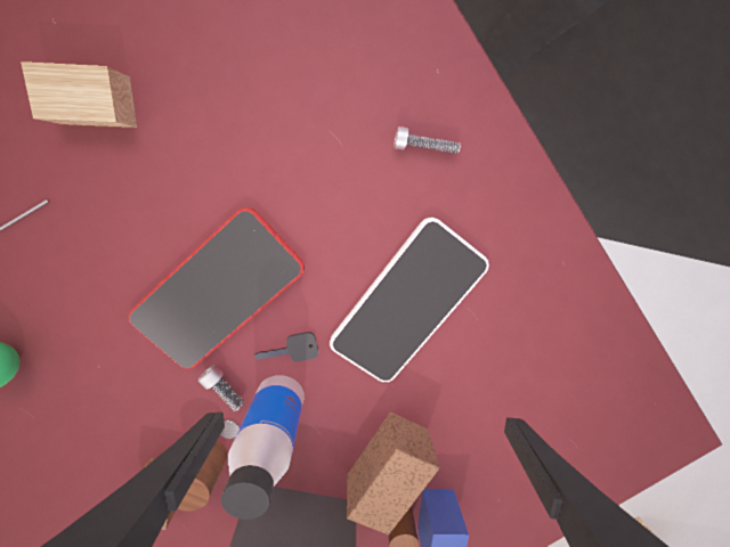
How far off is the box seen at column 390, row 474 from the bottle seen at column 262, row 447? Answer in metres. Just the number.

0.118

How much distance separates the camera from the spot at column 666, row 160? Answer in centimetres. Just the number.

46.6

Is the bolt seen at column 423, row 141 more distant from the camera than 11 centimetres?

yep

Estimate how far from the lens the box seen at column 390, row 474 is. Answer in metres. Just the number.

0.276

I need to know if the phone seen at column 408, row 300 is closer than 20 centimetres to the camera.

nope

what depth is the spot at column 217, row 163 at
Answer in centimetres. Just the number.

24.8

